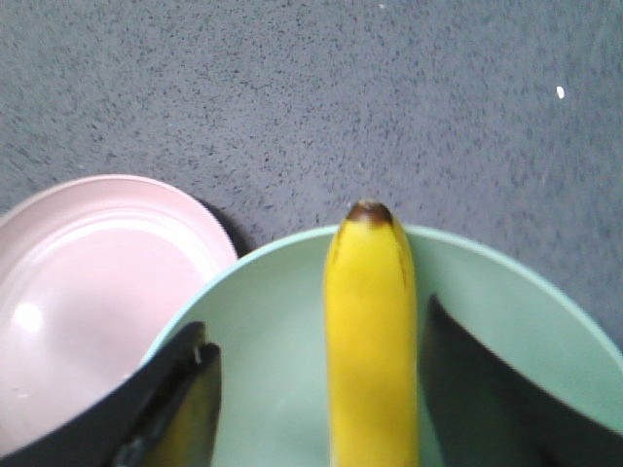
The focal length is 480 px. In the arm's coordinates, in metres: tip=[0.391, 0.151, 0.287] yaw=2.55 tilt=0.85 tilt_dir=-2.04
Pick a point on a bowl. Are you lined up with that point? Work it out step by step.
Bowl: pixel (260, 310)
Where the gripper would land if it went straight down: (350, 401)
Error right in the image ≈ -0.040 m
Error up in the image ≈ 0.042 m
Image right, in the arm's axes = (cos(yaw), sin(yaw)) = (cos(2.55), sin(2.55)) = (-0.830, 0.558)
Image up, in the arm's axes = (-sin(yaw), cos(yaw)) = (-0.558, -0.830)
Move = error right · image right + error up · image up = -0.040 · (-0.830, 0.558) + 0.042 · (-0.558, -0.830) = (0.010, -0.057) m
Target = tip + move = (0.391, 0.151) + (0.010, -0.057) = (0.401, 0.094) m
Distance to move = √(0.010² + (-0.057)²) = 0.058 m
Lined up (within 0.02 m)? 0.058 ≥ 0.02, so no
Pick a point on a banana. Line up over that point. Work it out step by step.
Banana: pixel (371, 321)
Where the gripper would land if it went straight down: (350, 401)
Error right in the image ≈ 0.011 m
Error up in the image ≈ 0.025 m
Image right, in the arm's axes = (cos(yaw), sin(yaw)) = (cos(2.55), sin(2.55)) = (-0.830, 0.558)
Image up, in the arm's axes = (-sin(yaw), cos(yaw)) = (-0.558, -0.830)
Move = error right · image right + error up · image up = 0.011 · (-0.830, 0.558) + 0.025 · (-0.558, -0.830) = (-0.023, -0.015) m
Target = tip + move = (0.391, 0.151) + (-0.023, -0.015) = (0.368, 0.136) m
Distance to move = √((-0.023)² + (-0.015)²) = 0.027 m
Lined up already (within 0.02 m)? 0.027 ≥ 0.02, so no
